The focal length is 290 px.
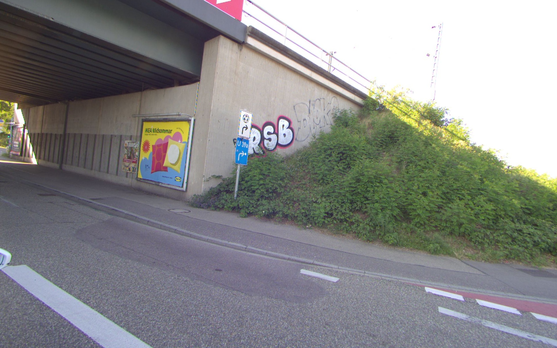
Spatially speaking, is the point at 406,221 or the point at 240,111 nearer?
the point at 406,221

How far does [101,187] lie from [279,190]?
853cm

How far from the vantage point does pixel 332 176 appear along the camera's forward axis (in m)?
11.0

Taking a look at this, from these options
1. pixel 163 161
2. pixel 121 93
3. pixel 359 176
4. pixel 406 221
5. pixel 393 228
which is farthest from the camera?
pixel 121 93

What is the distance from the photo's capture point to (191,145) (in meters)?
11.1

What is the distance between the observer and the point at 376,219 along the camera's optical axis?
8.19m

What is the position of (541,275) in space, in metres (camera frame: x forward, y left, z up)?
(6.72, -6.15, -2.13)

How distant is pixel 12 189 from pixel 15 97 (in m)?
18.7

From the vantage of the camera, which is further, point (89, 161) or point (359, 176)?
point (89, 161)

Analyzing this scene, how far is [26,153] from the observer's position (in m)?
24.9

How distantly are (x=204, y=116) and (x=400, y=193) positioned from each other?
7.22 metres

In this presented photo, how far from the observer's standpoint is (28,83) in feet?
57.2

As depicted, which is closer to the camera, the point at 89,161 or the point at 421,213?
the point at 421,213

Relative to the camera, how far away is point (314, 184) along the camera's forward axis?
34.6 feet

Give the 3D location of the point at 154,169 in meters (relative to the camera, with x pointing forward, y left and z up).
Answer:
(12.33, 5.40, 0.51)

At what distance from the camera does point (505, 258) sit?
284 inches

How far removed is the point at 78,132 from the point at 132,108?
268 inches

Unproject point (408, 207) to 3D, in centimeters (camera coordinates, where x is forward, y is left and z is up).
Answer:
(853, -382, -73)

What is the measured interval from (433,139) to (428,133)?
0.58 meters

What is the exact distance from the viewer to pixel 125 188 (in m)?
13.6

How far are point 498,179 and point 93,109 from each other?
20371 mm

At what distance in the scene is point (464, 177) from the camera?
9162 mm

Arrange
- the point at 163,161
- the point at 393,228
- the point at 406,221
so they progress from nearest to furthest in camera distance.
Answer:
the point at 393,228
the point at 406,221
the point at 163,161
